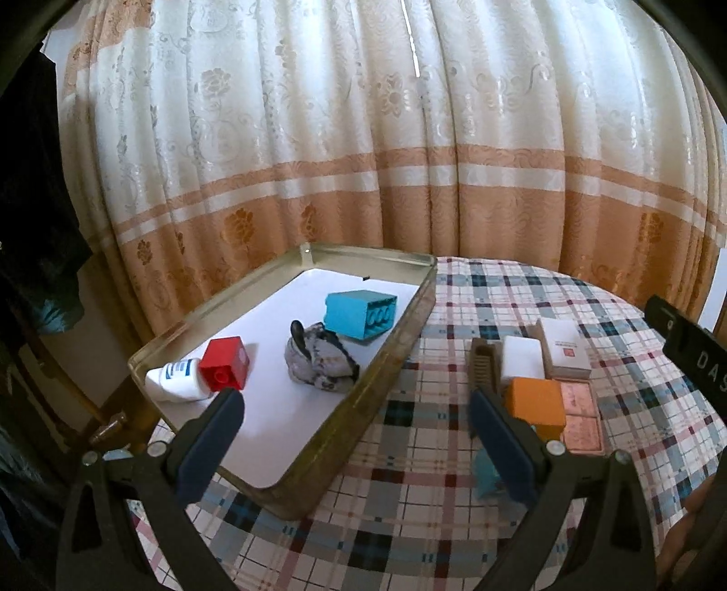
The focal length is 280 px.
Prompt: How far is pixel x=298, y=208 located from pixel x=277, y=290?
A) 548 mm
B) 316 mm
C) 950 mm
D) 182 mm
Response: D

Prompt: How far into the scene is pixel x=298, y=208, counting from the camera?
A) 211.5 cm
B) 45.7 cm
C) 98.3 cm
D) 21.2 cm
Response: B

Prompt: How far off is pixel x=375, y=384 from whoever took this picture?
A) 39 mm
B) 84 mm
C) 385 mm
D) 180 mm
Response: D

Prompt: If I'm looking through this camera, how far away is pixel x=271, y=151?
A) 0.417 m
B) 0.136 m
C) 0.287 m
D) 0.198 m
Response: A

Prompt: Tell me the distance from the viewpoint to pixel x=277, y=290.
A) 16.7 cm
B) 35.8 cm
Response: B

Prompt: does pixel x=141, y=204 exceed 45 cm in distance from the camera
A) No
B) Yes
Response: B

